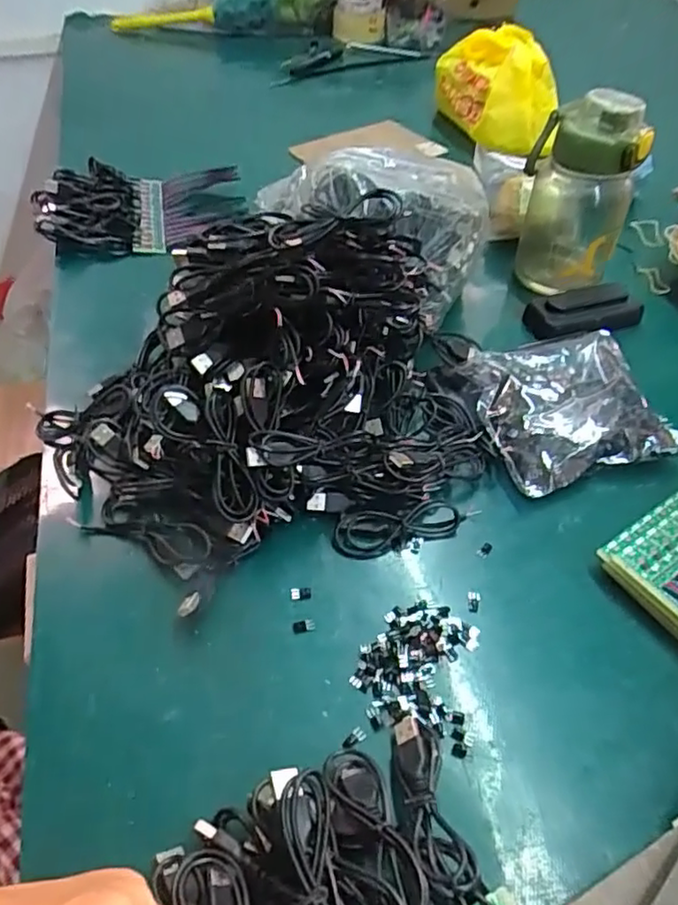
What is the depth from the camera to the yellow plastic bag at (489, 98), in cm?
79.9
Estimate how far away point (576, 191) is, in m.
0.53
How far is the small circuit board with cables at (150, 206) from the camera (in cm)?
70.1
